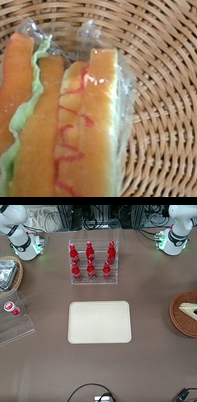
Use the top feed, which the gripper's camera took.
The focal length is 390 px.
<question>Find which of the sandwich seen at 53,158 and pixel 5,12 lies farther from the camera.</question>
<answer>pixel 5,12</answer>
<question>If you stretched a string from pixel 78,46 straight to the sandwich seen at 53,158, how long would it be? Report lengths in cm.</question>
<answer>9</answer>
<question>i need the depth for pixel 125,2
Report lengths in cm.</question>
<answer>20</answer>
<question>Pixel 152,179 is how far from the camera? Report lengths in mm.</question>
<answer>226</answer>
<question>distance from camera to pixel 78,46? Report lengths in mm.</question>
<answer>202</answer>
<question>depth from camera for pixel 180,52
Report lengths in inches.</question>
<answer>8</answer>
